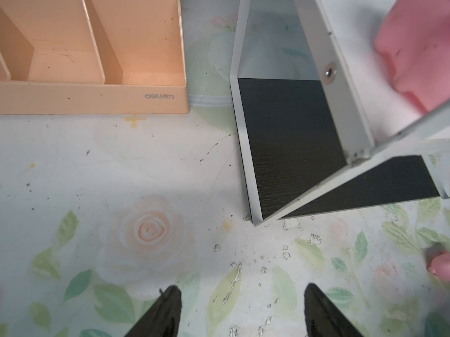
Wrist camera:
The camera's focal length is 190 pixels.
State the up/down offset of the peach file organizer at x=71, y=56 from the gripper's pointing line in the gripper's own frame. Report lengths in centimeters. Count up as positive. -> 10.8
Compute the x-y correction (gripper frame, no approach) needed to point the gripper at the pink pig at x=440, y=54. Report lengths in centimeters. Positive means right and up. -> [6.1, 9.4]
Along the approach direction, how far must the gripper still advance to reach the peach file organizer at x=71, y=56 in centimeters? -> 18.2
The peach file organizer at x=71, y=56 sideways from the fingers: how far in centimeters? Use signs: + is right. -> -18.8
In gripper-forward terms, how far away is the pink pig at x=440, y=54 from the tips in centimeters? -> 0.6
